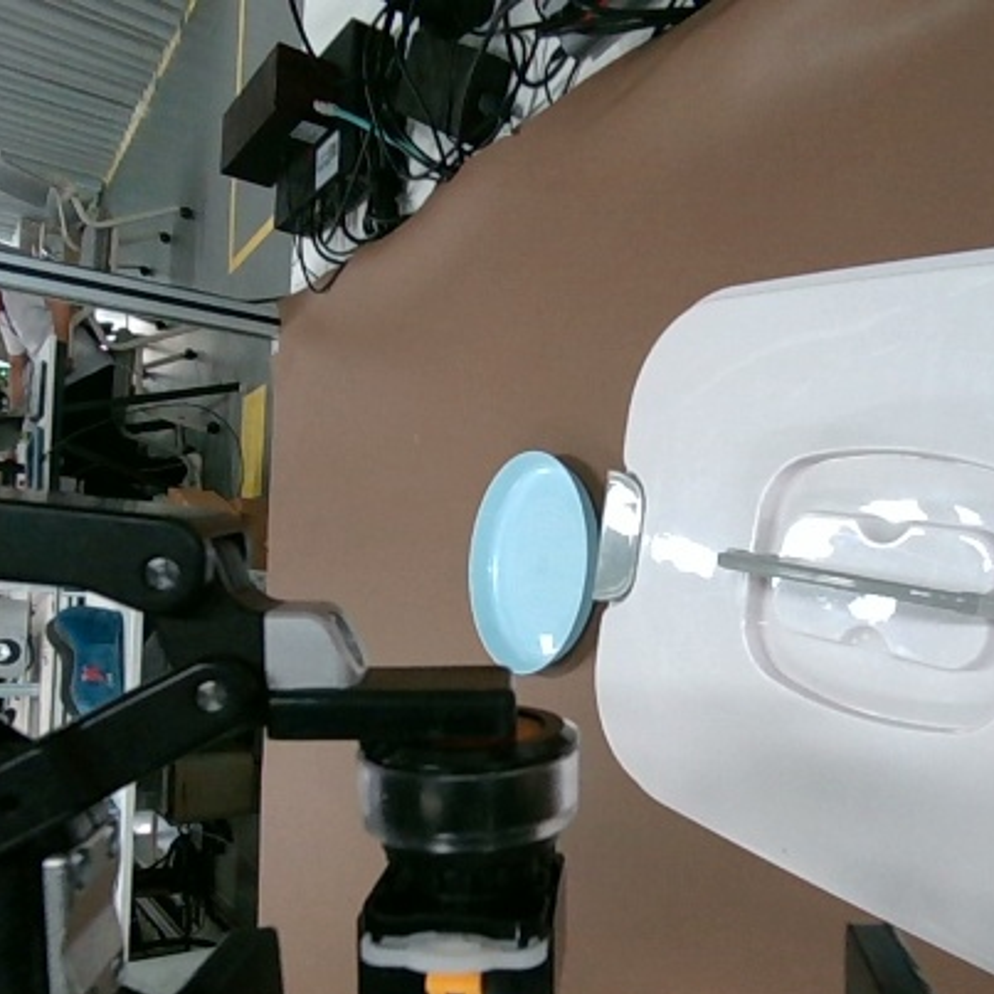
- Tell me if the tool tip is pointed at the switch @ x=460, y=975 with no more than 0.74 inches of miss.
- nope
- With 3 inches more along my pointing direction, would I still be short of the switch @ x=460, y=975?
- nope
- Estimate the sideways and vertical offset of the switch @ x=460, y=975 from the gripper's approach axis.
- 1.0 inches left and 1.0 inches down
